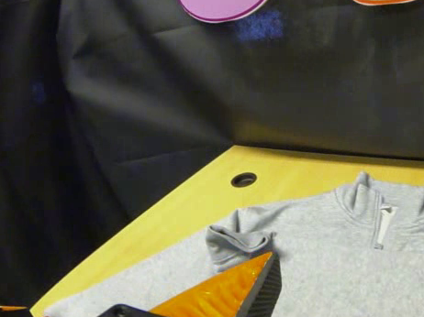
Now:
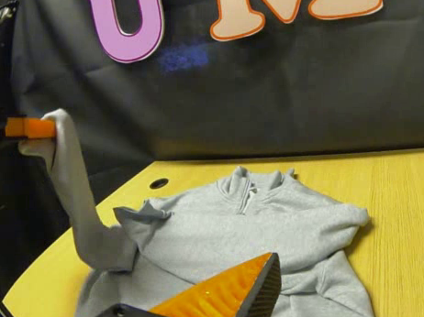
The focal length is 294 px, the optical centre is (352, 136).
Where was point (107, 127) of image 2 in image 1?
[177, 101]
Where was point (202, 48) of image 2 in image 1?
[329, 11]
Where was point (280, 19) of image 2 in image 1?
out of view
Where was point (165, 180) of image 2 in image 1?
[252, 176]
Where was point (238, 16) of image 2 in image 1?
out of view
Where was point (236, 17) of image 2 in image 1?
out of view
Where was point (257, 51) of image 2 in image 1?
[411, 25]
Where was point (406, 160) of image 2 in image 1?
out of view
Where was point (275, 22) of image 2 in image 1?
out of view
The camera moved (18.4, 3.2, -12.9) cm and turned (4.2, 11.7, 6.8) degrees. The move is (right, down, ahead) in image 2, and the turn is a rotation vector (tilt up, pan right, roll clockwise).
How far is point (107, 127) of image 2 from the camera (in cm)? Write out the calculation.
In image 1: (177, 101)
Lens distortion: too large to triangulate
Depth by eye ≈ 63.5 cm
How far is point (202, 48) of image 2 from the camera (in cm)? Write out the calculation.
In image 1: (329, 11)
Lens distortion: too large to triangulate
Depth by eye ≈ 57.0 cm
